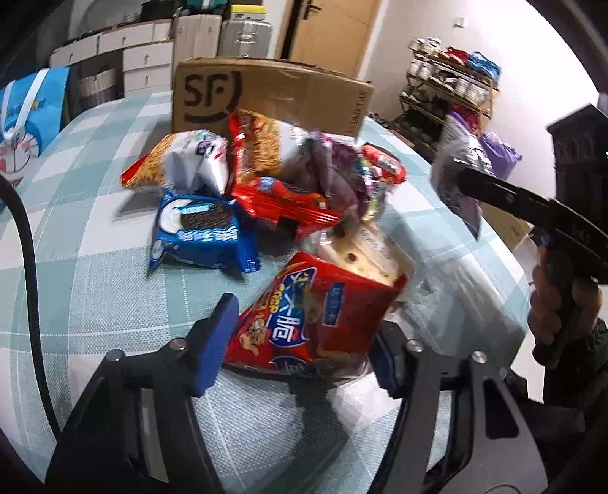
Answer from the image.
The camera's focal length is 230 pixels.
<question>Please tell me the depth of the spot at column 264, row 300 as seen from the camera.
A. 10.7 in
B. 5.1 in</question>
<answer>B.</answer>
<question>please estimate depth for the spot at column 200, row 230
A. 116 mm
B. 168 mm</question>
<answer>B.</answer>
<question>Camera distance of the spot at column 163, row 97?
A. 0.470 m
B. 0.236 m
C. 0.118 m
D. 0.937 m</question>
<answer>A.</answer>
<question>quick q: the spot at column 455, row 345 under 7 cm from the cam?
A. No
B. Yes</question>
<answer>A.</answer>
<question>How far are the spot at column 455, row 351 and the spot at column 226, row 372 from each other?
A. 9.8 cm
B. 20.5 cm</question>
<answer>B.</answer>
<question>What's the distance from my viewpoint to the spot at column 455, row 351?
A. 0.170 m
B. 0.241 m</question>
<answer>A.</answer>
